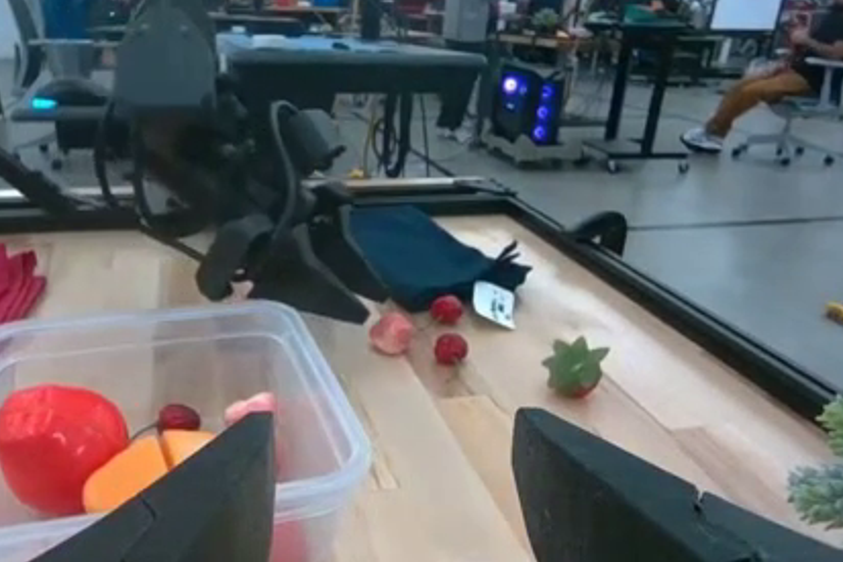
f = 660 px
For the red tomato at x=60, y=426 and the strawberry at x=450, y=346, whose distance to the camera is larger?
the strawberry
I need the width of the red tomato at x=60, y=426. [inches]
around 2.0 in
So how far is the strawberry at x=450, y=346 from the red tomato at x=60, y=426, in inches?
around 10.4 in
